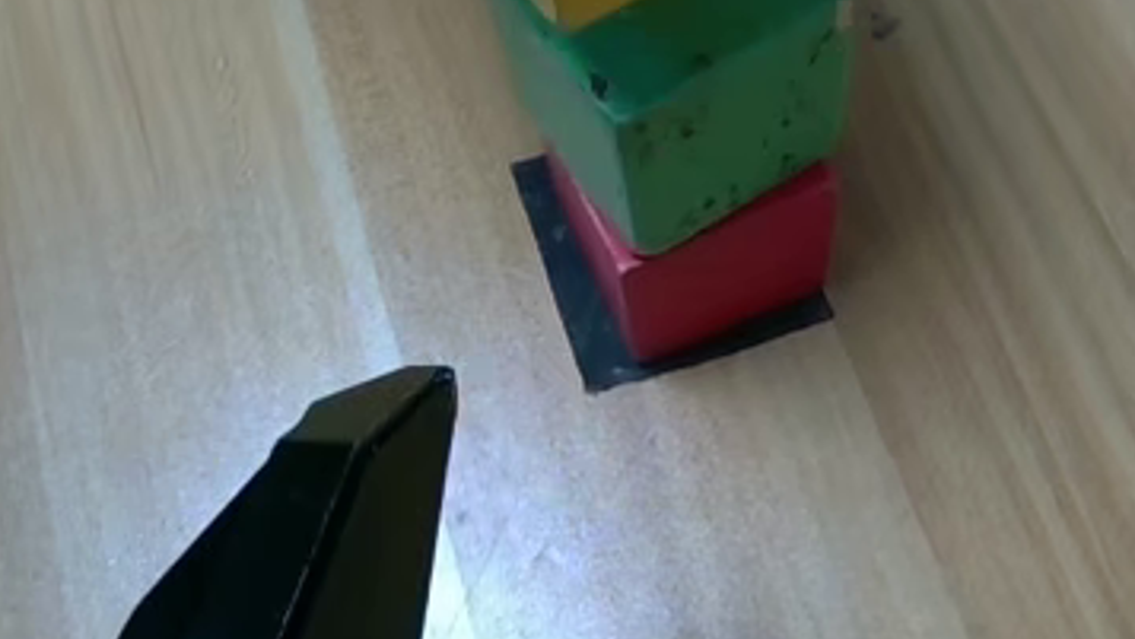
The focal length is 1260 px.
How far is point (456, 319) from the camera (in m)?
0.243
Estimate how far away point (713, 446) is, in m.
0.231
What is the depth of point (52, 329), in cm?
24.6
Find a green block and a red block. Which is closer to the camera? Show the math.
Green block: pixel (697, 100), depth ~ 17.2 cm
Red block: pixel (761, 259), depth ~ 22.0 cm
Compare the depths: 17.2 < 22.0
Answer: green block
